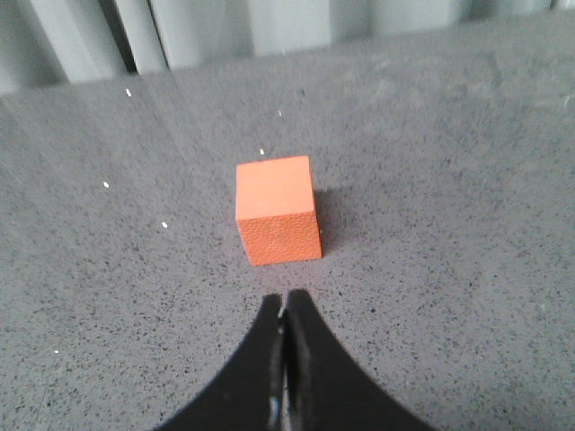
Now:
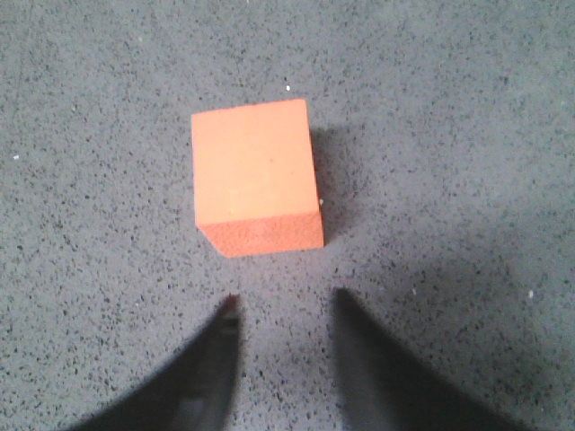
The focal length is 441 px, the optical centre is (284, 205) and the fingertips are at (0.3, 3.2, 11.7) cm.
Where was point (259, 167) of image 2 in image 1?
[278, 189]
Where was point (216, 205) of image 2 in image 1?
[249, 209]
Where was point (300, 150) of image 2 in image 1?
[303, 179]
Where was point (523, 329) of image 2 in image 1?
[465, 306]
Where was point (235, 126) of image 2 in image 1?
[264, 170]
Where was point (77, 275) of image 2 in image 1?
[146, 278]
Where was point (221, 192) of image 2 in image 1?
[253, 203]
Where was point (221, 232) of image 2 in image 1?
[251, 229]
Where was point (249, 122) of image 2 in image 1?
[272, 168]
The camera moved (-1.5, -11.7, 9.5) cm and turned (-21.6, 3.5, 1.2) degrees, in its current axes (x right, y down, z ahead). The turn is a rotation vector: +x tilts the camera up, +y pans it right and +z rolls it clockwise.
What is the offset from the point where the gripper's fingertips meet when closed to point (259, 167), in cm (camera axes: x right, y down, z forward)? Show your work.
Same point in image 1: (278, 189)
Lens distortion: small
With the camera's turn undone = (278, 189) rotated by (21.6, -3.5, -1.2) degrees = (247, 12)
Shift in y = 12 - 167 = -155 px
Pixels from centre = 12 - 205 = -193 px
Depth = (focal length * move down - pixels from centre * move ahead) / shift = (441 * (-11.7) - (-193) * 9.5) / (-155) = (-5159.7 - (-1833.5)) / (-155) = -3326.2 / (-155) = 21.5 cm
Right of the camera = (x - centre x) * depth / focal length = (259 - 284) * 21.5 / 441 = -1.2 cm
Down from the camera = (y - centre y) * depth / focal length = (167 - 205) * 21.5 / 441 = -1.9 cm
From the fingertips = (right, down, depth) - fingertips = (-1.2, -1.9, 21.5) - (0.3, 3.2, 11.7) = (-1.5, -5.1, 9.8) cm
Would closing now pinch that exact spot? no
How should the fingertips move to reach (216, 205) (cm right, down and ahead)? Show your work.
Same point in image 1: (249, 209)
Lens distortion: small
With the camera's turn undone = (249, 209) rotated by (21.6, -3.5, -1.2) degrees = (216, 35)
Shift in y = 35 - 205 = -170 px
Pixels from centre = 35 - 205 = -170 px
Depth = (focal length * move down - pixels from centre * move ahead) / shift = (441 * (-11.7) - (-170) * 9.5) / (-170) = (-5159.7 - (-1615)) / (-170) = -3544.7 / (-170) = 20.9 cm
Right of the camera = (x - centre x) * depth / focal length = (216 - 284) * 20.9 / 441 = -3.2 cm
Down from the camera = (y - centre y) * depth / focal length = (205 - 205) * 20.9 / 441 = 0.0 cm
From the fingertips = (right, down, depth) - fingertips = (-3.2, 0.0, 20.9) - (0.3, 3.2, 11.7) = (-3.5, -3.2, 9.2) cm
Would closing now pinch that exact spot? no
